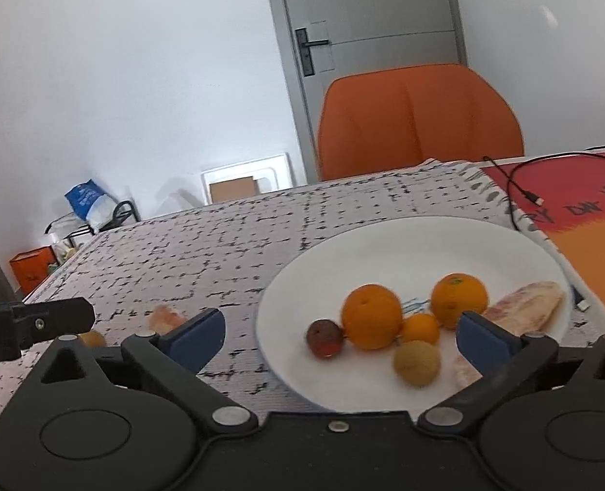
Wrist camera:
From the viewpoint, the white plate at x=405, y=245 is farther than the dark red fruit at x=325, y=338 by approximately 3 inches.
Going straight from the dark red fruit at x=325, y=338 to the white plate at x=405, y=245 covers 5 inches.
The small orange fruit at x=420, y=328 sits 8 inches from the camera.
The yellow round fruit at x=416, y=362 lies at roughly 7 inches from the camera.
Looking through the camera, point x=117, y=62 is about 62 inches away.
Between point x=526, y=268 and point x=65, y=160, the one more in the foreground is point x=526, y=268.
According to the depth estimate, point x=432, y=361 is 7 inches from the camera.
